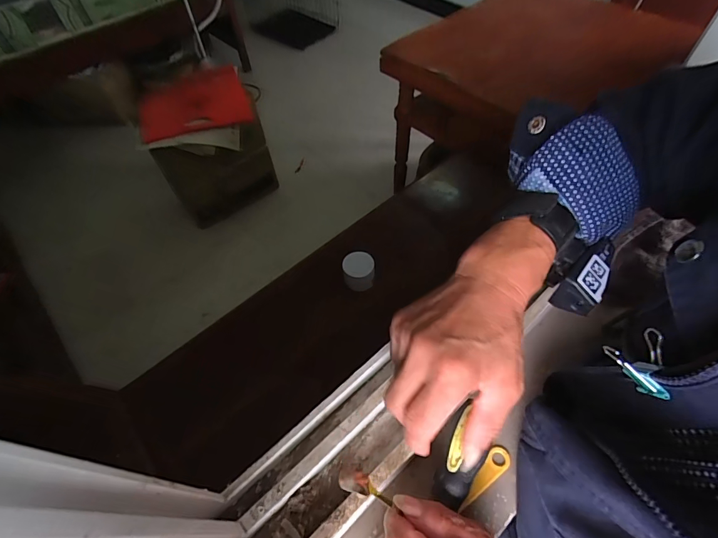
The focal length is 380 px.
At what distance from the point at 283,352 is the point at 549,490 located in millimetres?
612

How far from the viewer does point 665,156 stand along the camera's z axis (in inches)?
10.62

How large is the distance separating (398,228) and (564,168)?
0.607m

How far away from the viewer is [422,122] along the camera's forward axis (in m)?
1.240

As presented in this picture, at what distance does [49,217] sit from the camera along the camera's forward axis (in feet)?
5.739

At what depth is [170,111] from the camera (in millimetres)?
1405

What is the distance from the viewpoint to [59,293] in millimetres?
1615

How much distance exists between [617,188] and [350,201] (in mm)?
1694

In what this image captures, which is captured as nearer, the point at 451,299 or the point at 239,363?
the point at 451,299

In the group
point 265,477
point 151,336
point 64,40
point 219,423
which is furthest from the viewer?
point 64,40

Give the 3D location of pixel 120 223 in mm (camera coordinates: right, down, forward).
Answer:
(-1101, -209, 1753)

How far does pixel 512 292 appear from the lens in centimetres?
27.2

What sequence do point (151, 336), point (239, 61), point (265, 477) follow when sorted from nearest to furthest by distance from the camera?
point (265, 477), point (151, 336), point (239, 61)

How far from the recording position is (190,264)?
1691 millimetres

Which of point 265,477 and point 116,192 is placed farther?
point 116,192

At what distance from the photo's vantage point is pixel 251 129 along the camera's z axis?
4.779 feet

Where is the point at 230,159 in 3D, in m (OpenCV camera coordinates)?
(-0.499, -0.425, 1.470)

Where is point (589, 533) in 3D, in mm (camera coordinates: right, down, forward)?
(137, 157, 226)

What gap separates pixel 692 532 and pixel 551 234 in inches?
7.39

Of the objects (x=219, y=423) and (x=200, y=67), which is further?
(x=200, y=67)

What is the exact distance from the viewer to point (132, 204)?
176.9 cm

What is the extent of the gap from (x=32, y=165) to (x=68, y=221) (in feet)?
1.383

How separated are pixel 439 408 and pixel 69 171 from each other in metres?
2.192
